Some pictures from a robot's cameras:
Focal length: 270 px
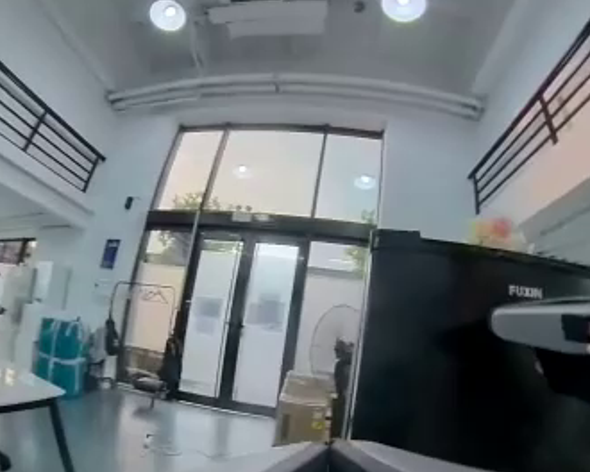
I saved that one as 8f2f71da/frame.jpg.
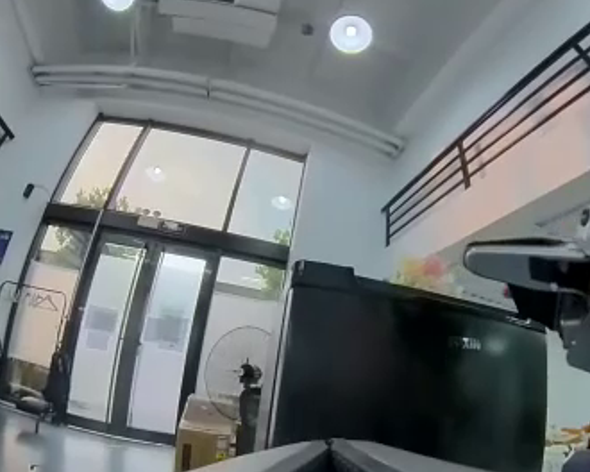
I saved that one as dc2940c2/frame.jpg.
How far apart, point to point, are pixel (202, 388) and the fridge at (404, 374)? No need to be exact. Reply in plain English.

About 11 feet.

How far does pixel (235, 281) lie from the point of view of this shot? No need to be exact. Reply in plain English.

Maybe 12 feet.

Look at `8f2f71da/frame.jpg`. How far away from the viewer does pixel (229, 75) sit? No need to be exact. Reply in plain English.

Around 14 feet.

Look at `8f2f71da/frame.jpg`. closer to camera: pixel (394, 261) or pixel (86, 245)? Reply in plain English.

Pixel (394, 261) is nearer.

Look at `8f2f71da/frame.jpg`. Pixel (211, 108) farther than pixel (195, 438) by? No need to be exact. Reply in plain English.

8 feet, approximately.

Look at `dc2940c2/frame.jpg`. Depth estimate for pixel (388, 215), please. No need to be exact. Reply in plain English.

About 13 feet.

